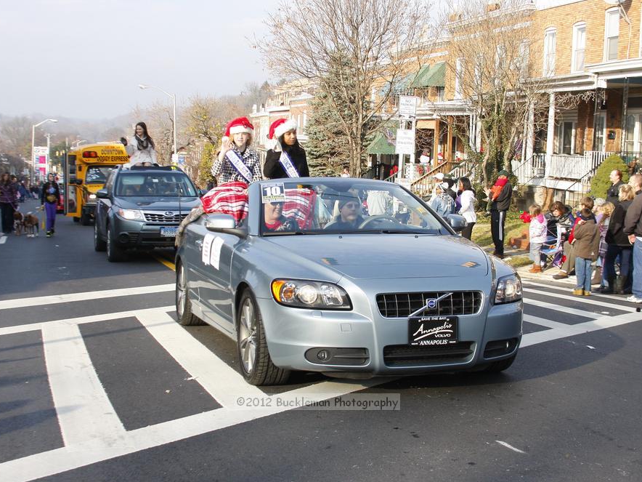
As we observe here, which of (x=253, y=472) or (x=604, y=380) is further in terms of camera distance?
(x=604, y=380)

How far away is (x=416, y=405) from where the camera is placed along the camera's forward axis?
5343 mm

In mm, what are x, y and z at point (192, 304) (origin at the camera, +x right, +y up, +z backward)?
(-1331, -656, -7755)

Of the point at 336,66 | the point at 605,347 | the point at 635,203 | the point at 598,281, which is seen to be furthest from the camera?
the point at 336,66

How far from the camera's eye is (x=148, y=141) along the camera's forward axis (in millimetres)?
17590

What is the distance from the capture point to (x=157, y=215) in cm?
1383

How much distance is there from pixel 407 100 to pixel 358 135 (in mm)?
7774

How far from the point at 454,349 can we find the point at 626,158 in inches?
816

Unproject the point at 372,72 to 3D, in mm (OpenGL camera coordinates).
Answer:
(1717, 5653, -25102)

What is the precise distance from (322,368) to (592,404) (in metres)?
2.02

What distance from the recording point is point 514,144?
90.1ft

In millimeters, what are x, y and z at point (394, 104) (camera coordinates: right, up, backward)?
(2930, 5428, -29749)

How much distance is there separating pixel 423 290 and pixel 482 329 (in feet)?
1.84

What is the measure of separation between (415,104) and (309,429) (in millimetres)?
14225

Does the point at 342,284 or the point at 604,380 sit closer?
the point at 342,284

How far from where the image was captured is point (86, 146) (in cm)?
2889

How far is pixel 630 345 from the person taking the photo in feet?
25.2

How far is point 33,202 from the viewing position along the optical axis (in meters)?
65.4

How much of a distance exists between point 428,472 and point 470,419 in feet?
3.25

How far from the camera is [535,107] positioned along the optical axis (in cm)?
2716

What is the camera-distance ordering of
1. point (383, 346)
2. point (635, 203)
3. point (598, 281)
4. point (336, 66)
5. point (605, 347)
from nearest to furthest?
point (383, 346) → point (605, 347) → point (635, 203) → point (598, 281) → point (336, 66)

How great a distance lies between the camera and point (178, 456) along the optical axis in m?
4.41

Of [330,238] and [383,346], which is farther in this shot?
[330,238]
